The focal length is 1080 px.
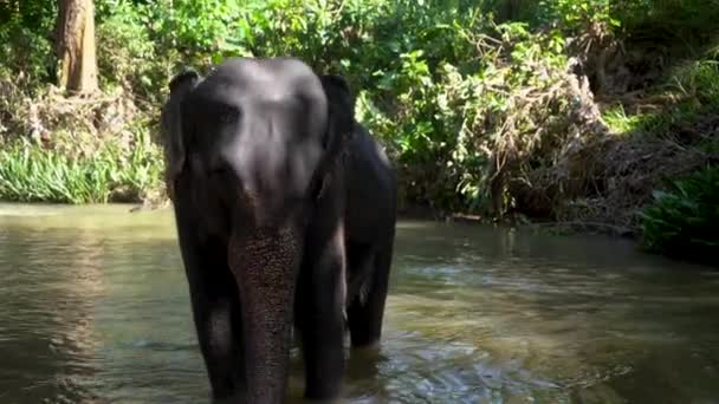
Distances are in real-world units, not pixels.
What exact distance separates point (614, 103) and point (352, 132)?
35.4ft

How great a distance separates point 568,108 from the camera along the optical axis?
45.6 feet

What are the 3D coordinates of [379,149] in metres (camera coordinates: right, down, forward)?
(0.12, -0.32, 6.59)

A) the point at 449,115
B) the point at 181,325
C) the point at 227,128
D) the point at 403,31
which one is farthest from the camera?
the point at 403,31

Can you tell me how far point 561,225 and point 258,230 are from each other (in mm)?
9457

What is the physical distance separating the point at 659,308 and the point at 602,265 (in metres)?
2.47

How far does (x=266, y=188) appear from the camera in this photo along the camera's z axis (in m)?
3.97

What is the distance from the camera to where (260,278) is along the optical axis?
13.3 feet

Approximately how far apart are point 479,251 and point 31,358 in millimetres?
5993

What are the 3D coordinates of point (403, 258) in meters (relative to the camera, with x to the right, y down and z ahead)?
(0.44, 0.55, 10.66)

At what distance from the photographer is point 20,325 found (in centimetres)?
704

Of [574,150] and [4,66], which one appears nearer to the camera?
[574,150]

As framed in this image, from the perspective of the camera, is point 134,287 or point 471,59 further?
point 471,59

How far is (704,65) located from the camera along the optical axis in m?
13.8

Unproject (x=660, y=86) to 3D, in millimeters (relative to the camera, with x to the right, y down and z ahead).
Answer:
(4014, -1538, 14453)

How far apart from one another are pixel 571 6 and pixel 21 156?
10623mm

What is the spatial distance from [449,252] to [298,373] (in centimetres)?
547

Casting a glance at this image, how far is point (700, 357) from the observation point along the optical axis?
596 centimetres

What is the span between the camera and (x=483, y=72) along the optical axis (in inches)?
576

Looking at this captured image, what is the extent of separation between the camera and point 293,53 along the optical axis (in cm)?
2009

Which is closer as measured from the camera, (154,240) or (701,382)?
(701,382)

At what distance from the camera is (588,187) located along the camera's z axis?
1354cm

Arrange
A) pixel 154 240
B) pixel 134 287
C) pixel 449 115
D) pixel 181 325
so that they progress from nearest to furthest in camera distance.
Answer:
1. pixel 181 325
2. pixel 134 287
3. pixel 154 240
4. pixel 449 115
